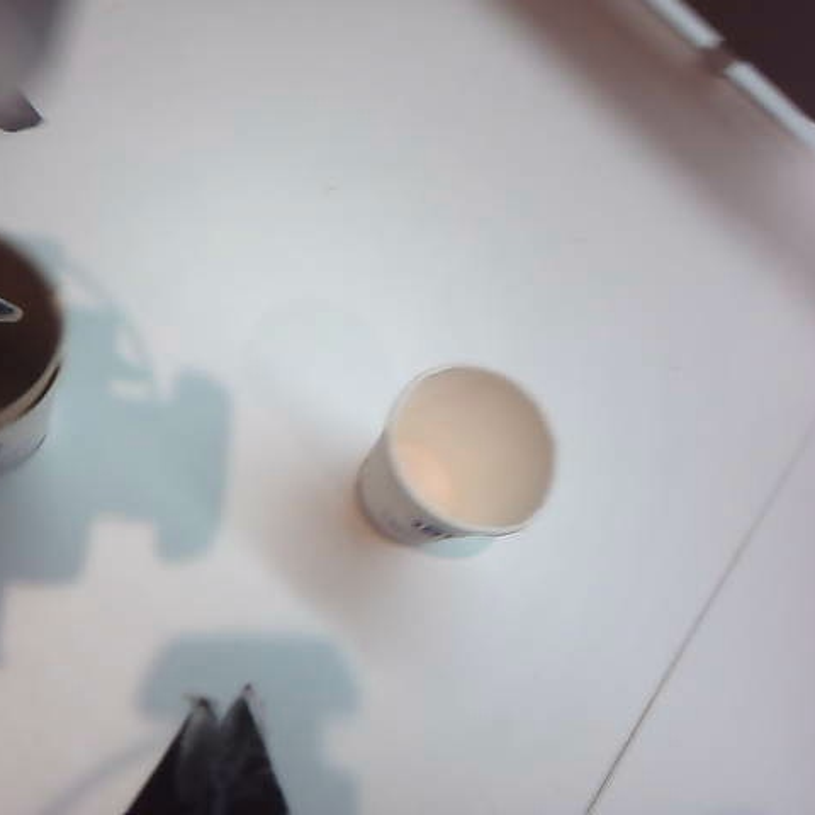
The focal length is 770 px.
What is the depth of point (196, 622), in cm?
35.0
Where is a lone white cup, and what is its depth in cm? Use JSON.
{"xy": [459, 460], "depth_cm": 38.4}
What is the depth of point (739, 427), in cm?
45.6
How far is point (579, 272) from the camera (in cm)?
46.6
